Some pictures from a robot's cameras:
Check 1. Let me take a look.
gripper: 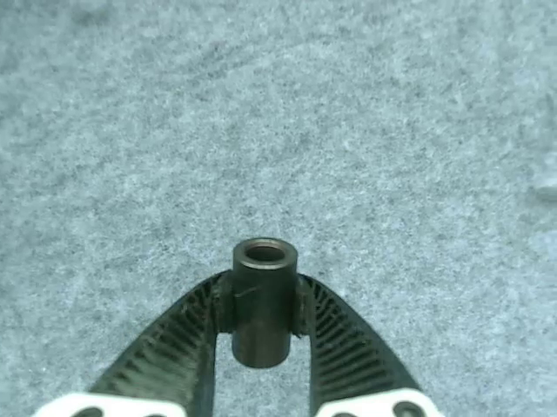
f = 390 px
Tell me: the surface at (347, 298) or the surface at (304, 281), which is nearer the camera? That would be the surface at (304, 281).
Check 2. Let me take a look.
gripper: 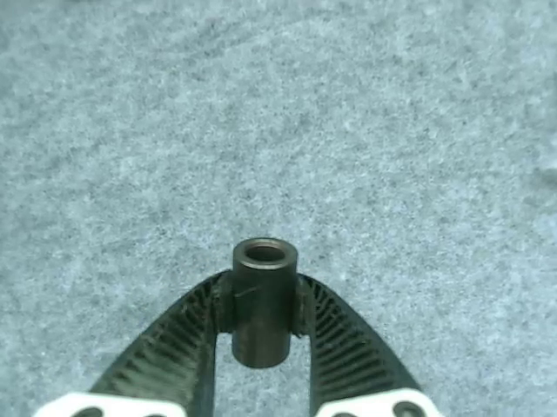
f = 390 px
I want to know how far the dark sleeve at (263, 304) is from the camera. Roughly 0.113 m.
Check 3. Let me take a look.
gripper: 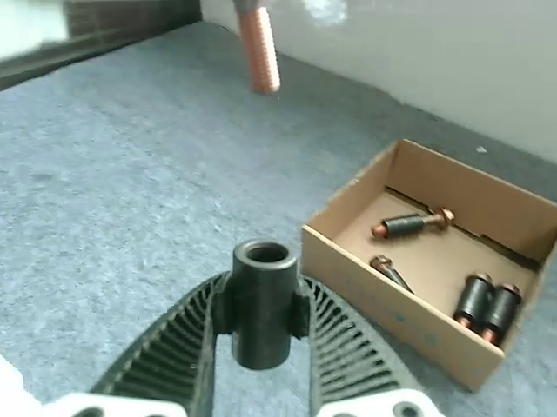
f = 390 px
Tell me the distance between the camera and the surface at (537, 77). Around 0.405 m.
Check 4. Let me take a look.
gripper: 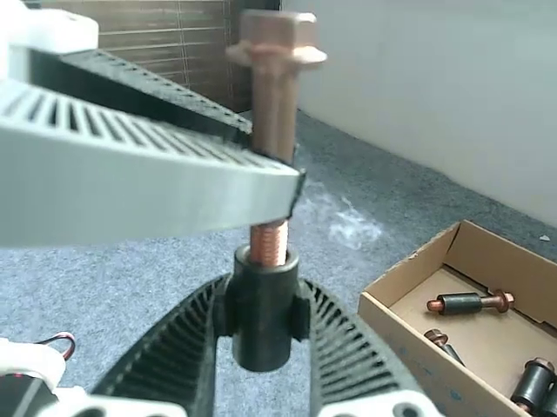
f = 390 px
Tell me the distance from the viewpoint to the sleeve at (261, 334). It's roughly 0.117 m from the lens.
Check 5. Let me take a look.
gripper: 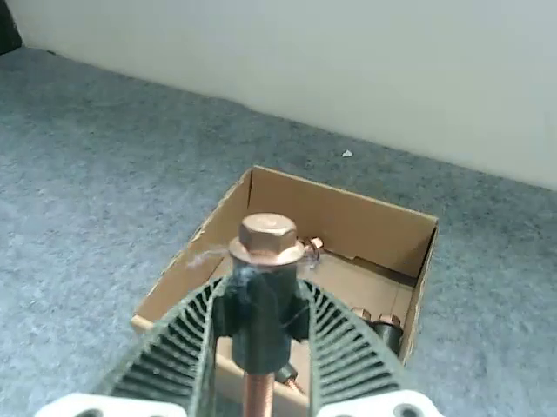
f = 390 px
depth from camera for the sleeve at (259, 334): 0.117 m from the camera.
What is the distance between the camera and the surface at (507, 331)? About 0.274 m from the camera.
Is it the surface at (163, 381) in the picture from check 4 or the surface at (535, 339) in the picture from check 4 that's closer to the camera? Should be the surface at (163, 381) in the picture from check 4.
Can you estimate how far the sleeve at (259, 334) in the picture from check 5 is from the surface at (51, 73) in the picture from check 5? Just about 0.583 m.
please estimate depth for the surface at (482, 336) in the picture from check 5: Around 0.271 m.
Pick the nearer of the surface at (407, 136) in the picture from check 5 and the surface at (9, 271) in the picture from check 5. The surface at (9, 271) in the picture from check 5 is closest.
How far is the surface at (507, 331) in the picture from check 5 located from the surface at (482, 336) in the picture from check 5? Just about 0.019 m.
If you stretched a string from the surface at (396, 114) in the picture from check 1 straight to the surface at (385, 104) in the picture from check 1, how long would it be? Somewhere around 0.006 m.
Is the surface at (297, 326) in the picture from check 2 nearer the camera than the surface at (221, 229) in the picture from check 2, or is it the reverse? I'd say the surface at (297, 326) in the picture from check 2.
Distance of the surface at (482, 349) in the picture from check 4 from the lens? About 0.323 m from the camera.
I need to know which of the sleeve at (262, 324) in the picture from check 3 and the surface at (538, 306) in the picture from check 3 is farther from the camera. The surface at (538, 306) in the picture from check 3, it's more distant.
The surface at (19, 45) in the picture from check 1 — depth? Approximately 0.162 m.
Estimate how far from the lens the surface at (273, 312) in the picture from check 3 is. Around 0.116 m.
